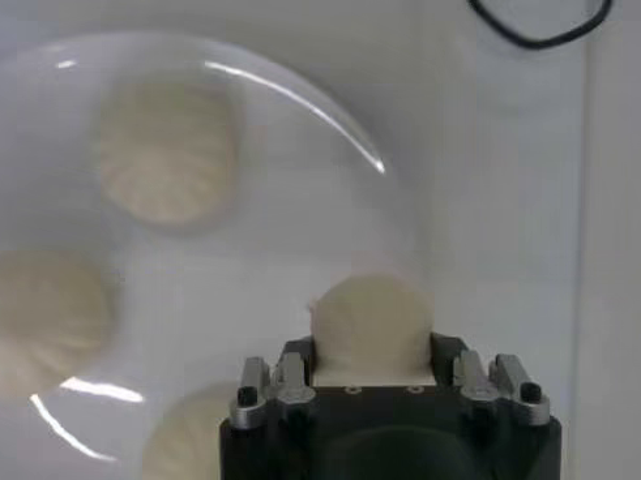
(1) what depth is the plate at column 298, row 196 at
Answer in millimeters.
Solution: That's 286 mm.
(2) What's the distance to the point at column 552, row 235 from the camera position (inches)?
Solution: Roughly 13.3 in from the viewpoint.
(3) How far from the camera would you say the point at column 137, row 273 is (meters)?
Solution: It's roughly 0.272 m from the lens.
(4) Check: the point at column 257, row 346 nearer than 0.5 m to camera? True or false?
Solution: true
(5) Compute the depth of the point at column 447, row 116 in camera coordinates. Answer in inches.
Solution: Looks like 12.5 in.
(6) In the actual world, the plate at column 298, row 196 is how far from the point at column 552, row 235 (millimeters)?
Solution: It comes to 212 mm.
